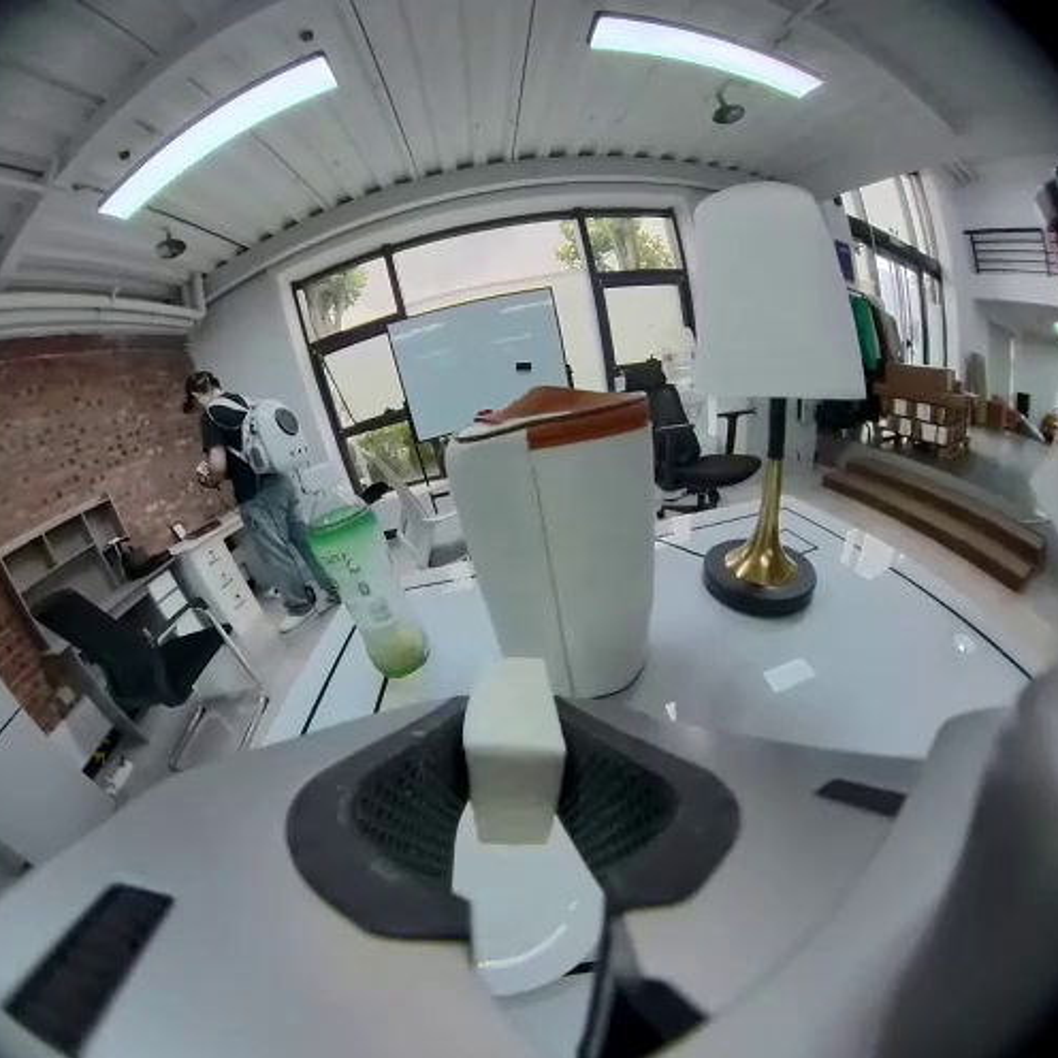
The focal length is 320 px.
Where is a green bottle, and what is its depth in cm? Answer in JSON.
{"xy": [370, 589], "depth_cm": 27.5}
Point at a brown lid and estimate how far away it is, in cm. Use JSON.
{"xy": [589, 425], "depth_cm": 16.0}
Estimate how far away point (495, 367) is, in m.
2.139
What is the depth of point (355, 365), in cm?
267.5
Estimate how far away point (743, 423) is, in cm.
223.2
